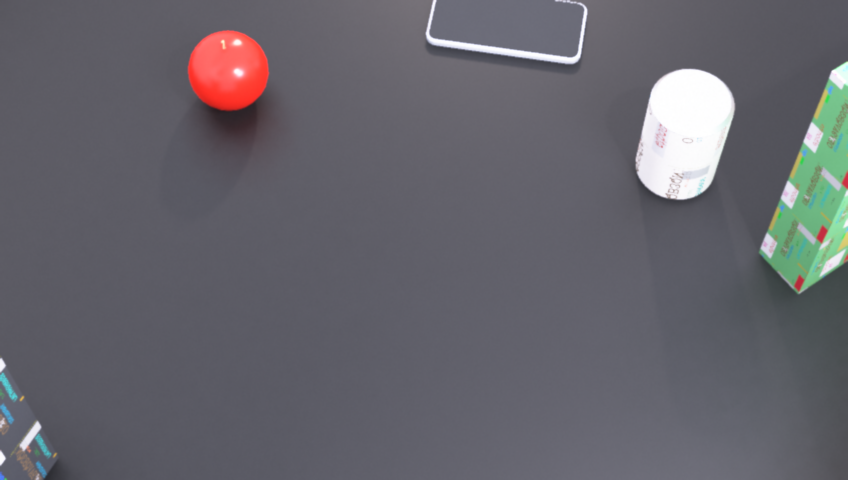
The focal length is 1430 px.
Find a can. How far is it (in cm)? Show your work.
Location: (684, 133)
Opposite edges: (664, 196), (701, 71)
Apparent size = sqrt((701 - 664)^2 + (196 - 71)^2) = 130 px
Physical size ≈ 12.3 cm
Distance from the camera = focal length * physical size / apparent size = 1430 * 12.3 / 130 = 135.3 cm
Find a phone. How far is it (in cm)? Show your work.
Location: (510, 27)
Opposite edges: (431, 13), (582, 34)
Apparent size = sqrt((582 - 431)^2 + (34 - 13)^2) = 152 px
Physical size ≈ 15.3 cm
Distance from the camera = focal length * physical size / apparent size = 1430 * 15.3 / 152 = 143.9 cm
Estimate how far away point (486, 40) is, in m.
1.422
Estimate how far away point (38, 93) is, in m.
1.398
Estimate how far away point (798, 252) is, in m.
1.246
